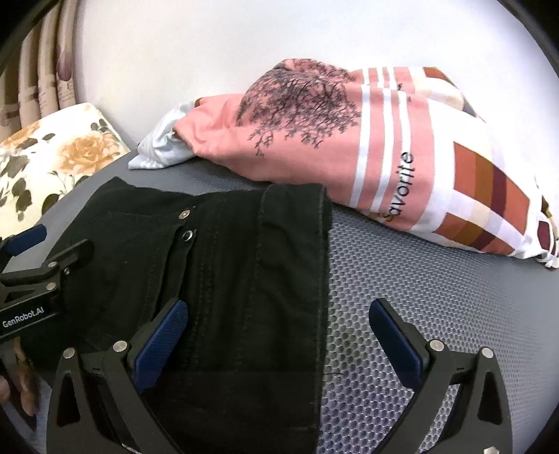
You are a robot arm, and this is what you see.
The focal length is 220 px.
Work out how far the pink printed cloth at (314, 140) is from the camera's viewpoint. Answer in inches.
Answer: 7.3 inches
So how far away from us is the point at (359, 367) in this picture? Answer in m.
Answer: 0.116 meters
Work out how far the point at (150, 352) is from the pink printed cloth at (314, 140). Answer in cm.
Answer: 20.0 centimeters
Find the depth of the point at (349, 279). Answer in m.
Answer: 0.168 meters
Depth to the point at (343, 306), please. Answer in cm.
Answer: 14.9 centimeters
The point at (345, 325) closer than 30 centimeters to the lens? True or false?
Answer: true
